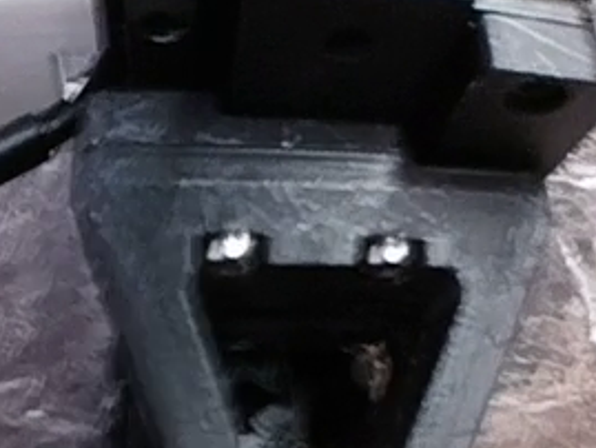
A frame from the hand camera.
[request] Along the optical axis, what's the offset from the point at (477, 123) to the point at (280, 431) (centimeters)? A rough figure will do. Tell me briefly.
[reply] 2 centimeters behind.
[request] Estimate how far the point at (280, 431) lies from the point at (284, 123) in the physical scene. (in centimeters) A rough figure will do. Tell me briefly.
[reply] Close to 5 centimeters.
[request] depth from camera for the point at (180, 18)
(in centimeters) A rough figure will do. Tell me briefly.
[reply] 9 centimeters from the camera.
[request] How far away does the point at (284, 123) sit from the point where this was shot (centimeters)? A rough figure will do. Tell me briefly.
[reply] About 10 centimeters from the camera.
